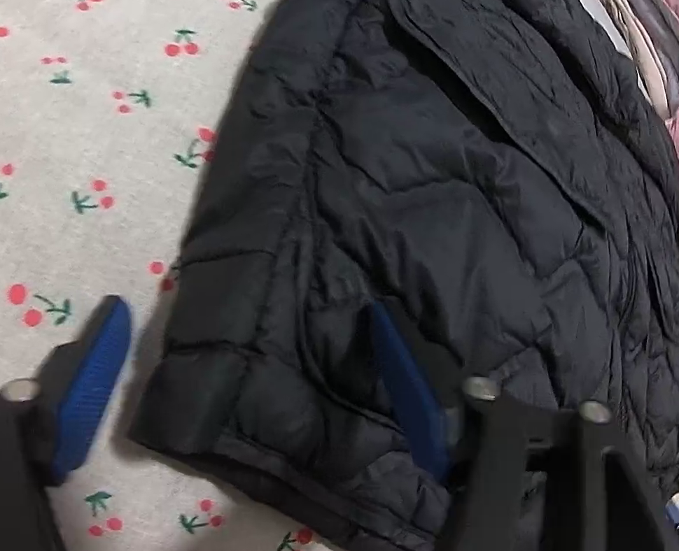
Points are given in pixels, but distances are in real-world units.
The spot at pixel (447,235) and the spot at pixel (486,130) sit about 6.9 centimeters from each other.
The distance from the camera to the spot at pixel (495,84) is 21.3 centimeters.
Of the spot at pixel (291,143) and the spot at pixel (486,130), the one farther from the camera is the spot at pixel (486,130).
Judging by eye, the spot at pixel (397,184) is 16.5 centimeters from the camera.
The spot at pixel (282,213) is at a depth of 14.0 centimeters.
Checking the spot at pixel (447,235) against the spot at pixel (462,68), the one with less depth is the spot at pixel (447,235).
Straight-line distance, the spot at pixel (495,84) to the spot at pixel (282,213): 15.4 centimeters.
